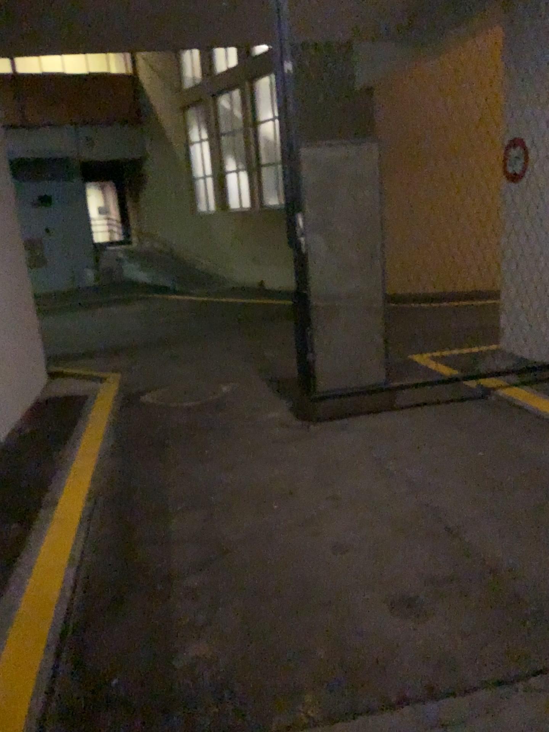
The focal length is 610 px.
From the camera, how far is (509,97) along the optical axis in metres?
4.43

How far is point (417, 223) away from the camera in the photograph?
4.57m

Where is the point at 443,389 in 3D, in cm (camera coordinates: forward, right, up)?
(496, 138, -25)

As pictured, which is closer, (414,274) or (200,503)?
(200,503)

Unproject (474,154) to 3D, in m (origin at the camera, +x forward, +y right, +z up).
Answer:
(4.43, 1.46, 1.48)

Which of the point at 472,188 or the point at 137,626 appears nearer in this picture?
the point at 137,626

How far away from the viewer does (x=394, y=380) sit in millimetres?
4785

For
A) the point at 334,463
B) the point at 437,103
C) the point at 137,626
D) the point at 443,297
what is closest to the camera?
the point at 137,626

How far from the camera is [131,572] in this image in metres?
2.80

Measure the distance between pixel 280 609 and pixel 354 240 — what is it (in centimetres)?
278

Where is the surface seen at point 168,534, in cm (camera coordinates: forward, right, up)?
(311, -53, -90)

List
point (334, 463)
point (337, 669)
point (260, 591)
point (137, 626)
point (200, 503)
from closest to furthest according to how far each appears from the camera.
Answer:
point (337, 669) < point (137, 626) < point (260, 591) < point (200, 503) < point (334, 463)

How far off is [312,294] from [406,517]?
1916 mm

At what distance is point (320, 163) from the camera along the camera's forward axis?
168 inches

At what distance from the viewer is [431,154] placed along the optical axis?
4.45m

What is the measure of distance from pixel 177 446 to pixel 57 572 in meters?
1.68

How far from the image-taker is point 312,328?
14.8ft

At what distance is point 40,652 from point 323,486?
1.78 m

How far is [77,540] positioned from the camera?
3051 mm

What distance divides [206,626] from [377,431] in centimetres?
225

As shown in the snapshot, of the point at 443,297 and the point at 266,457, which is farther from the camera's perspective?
the point at 443,297

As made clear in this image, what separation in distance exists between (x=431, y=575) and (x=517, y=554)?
1.32 ft

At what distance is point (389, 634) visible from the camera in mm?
2223
